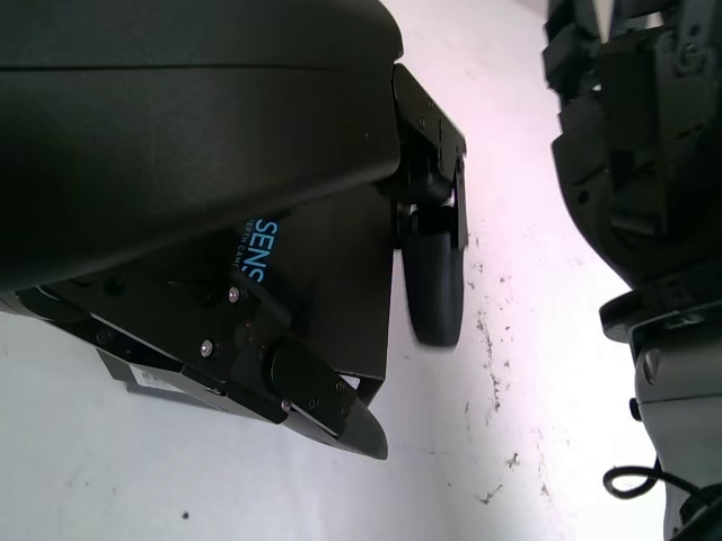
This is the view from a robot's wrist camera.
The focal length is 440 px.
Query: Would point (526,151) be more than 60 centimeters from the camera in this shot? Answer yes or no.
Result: no
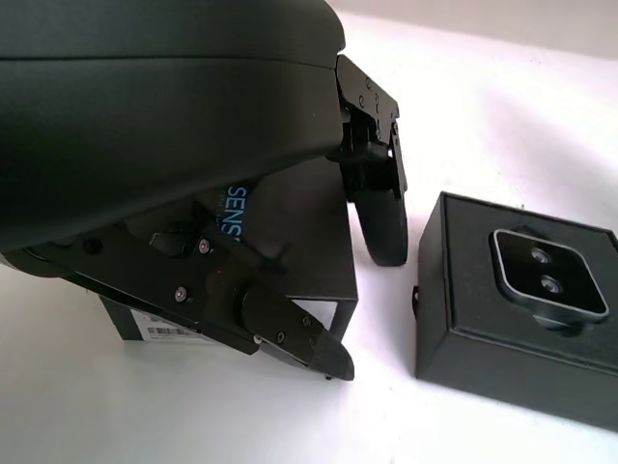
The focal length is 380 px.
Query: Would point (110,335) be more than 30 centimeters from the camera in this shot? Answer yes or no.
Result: no
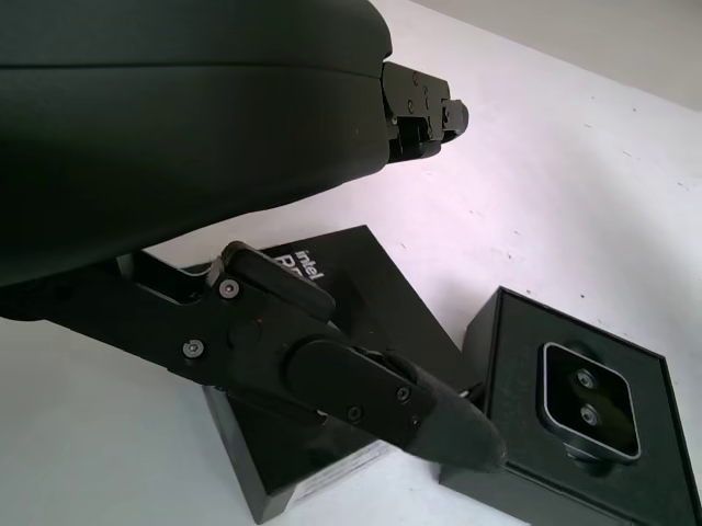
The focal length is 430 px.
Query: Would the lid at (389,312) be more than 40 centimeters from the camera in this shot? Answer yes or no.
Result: no
